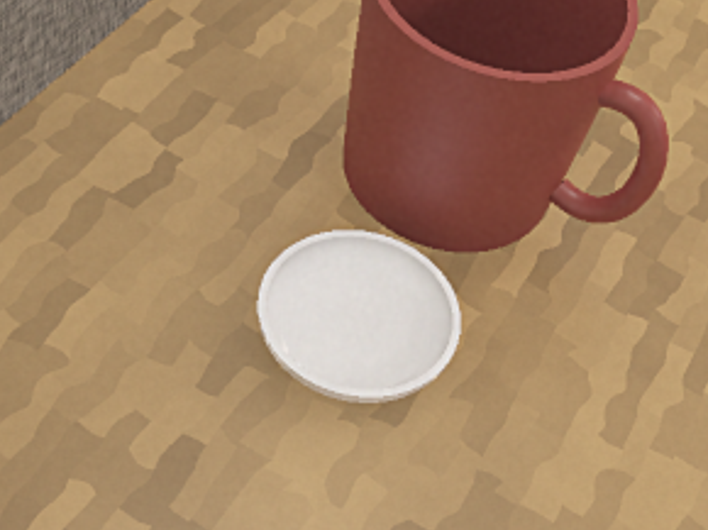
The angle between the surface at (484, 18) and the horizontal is 86°.
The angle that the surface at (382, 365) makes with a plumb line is 90°.
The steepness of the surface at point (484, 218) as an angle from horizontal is 86°.
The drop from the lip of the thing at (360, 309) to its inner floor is 0.9 cm.
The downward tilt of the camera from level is 51°.
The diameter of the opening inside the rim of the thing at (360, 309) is 6.3 cm.
